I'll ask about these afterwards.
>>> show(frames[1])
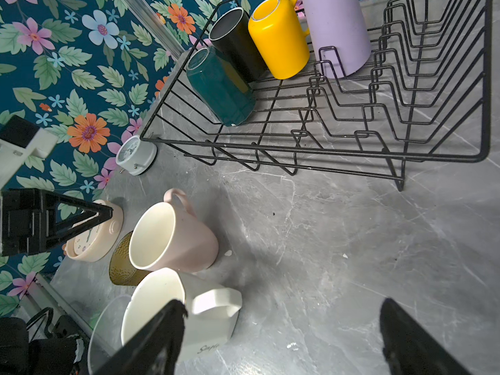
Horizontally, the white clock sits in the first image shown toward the left.
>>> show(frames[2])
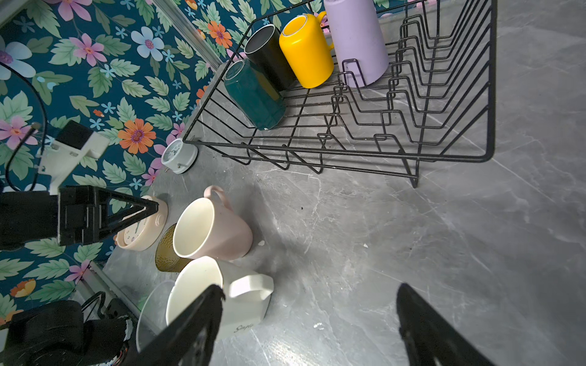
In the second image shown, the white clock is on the left.
